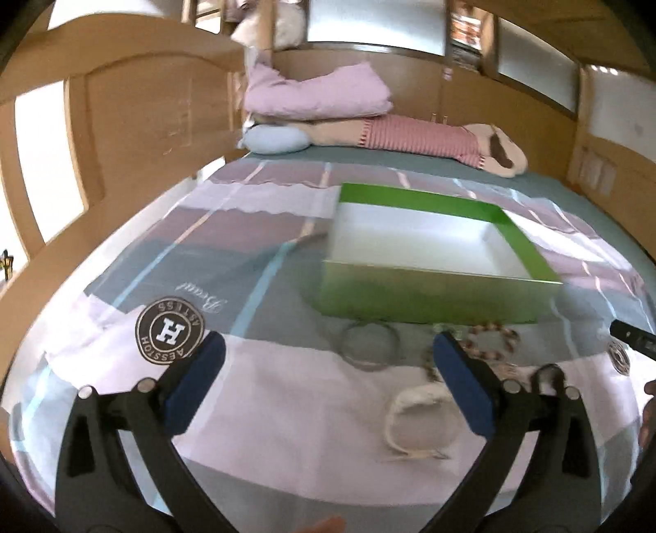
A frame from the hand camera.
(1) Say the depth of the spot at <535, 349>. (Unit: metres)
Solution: 0.208 meters.
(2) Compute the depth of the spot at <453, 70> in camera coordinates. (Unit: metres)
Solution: 0.882 meters.
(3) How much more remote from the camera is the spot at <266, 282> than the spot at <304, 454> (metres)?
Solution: 0.154 meters.
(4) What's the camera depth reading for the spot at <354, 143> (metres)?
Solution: 0.922 meters.
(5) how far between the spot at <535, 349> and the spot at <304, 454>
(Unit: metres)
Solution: 0.273 meters.
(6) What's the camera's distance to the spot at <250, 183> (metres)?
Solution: 0.577 meters.
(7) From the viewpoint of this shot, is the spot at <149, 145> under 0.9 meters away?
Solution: Yes.
